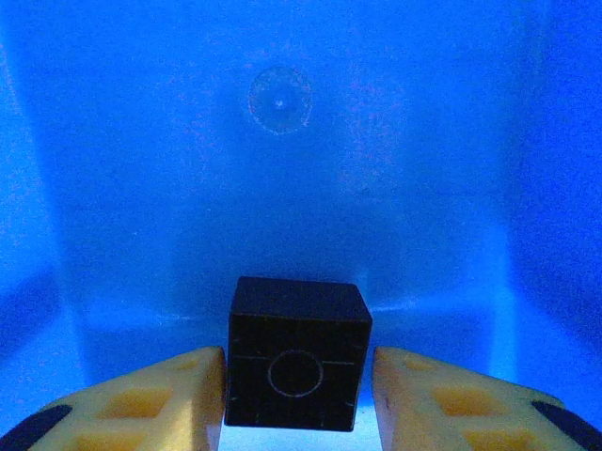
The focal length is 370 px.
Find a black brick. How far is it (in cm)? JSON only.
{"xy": [297, 365], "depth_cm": 8.7}
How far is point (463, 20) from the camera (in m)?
0.085
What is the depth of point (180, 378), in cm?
7.3
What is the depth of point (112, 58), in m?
0.084
